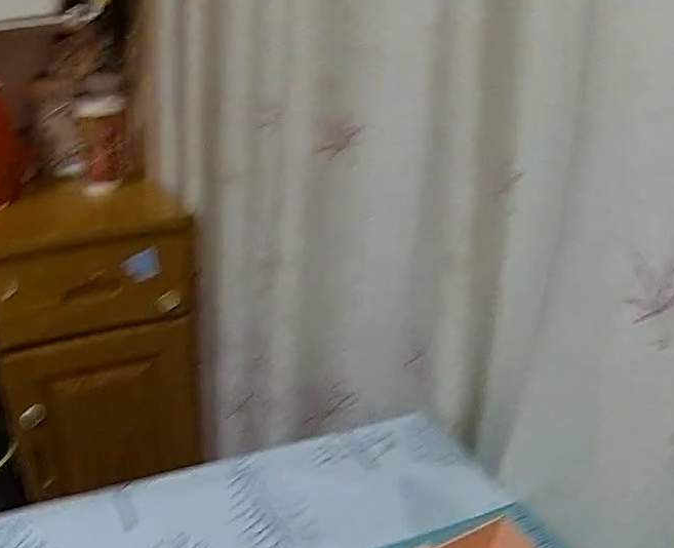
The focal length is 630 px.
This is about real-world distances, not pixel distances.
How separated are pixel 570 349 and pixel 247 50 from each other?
0.582 meters

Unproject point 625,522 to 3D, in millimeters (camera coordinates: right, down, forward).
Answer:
(230, 180, 429)

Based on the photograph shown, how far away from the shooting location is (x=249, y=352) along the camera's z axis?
0.935 meters

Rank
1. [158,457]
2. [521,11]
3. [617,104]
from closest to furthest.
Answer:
1. [617,104]
2. [521,11]
3. [158,457]

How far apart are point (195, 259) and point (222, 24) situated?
395 mm

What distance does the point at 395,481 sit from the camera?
0.546 metres

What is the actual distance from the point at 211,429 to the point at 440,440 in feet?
2.053

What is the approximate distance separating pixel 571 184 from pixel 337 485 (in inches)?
12.71

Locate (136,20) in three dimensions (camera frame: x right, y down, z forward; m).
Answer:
(-0.380, -0.531, 1.158)

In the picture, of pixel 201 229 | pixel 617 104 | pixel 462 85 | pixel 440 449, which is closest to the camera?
pixel 617 104

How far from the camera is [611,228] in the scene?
41.4 cm

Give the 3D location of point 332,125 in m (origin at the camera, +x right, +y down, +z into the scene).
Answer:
(-0.003, -0.172, 0.713)

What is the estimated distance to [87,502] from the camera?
1.580 ft

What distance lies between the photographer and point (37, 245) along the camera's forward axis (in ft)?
2.925

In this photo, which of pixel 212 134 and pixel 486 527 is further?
pixel 212 134

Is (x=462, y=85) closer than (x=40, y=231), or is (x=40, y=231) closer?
(x=462, y=85)

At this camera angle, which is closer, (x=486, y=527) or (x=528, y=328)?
(x=486, y=527)

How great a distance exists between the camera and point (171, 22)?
102.6cm

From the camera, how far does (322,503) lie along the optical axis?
1.674 ft

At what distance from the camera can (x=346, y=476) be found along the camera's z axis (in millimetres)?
546

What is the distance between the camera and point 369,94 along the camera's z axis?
692 millimetres

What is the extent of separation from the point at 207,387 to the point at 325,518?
652mm

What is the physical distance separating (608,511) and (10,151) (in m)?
1.090
